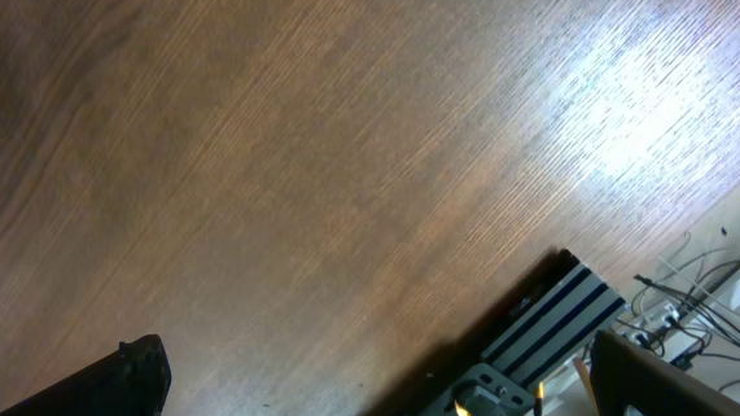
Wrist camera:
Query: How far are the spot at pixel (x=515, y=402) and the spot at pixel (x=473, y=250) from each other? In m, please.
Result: 0.128
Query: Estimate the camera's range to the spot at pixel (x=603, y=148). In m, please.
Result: 0.282
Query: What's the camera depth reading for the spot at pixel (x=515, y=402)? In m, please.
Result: 0.327
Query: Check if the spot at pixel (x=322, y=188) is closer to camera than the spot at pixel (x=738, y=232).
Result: Yes.
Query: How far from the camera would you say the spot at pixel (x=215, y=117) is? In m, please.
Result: 0.269
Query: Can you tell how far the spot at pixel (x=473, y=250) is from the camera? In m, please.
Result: 0.307
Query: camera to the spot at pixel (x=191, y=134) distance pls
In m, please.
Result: 0.273
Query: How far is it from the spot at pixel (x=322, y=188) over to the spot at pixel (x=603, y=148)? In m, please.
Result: 0.192
